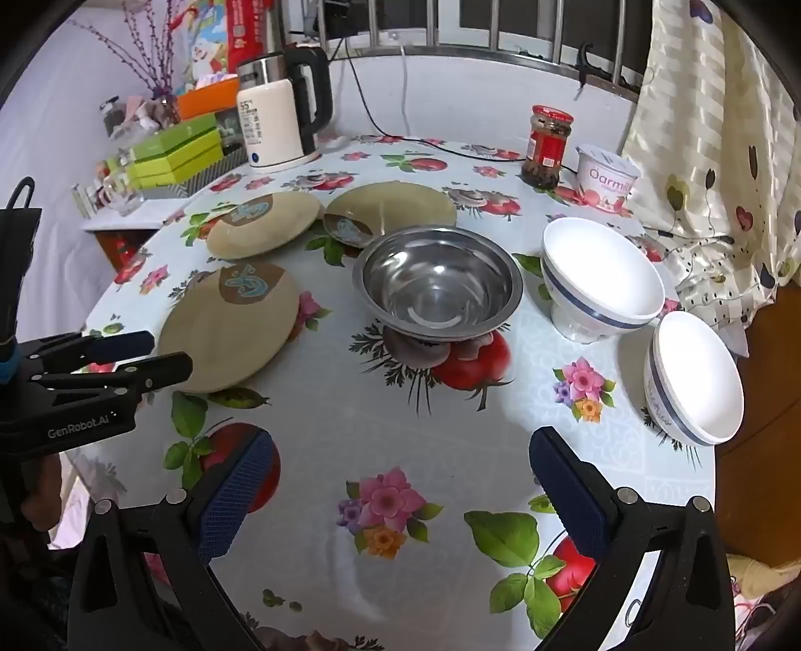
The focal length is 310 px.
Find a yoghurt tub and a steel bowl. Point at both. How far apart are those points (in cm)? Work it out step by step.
Yoghurt tub: at (607, 177), depth: about 33.8 cm
Steel bowl: at (438, 283), depth: about 27.2 cm
Difference in the image plane: about 34.1 cm
Depth difference = 33.8 - 27.2 = 6.6 cm
Straight-line distance = sqrt(difference in the image plane^2 + depth difference^2) = sqrt(34.1^2 + 6.6^2) = 34.7 cm
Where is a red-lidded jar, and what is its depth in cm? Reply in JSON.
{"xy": [551, 127], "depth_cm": 32.8}
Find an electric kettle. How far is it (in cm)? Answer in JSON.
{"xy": [279, 129], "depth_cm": 41.7}
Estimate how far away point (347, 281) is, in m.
0.280
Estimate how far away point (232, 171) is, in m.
0.522
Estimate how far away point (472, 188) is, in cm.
40.2
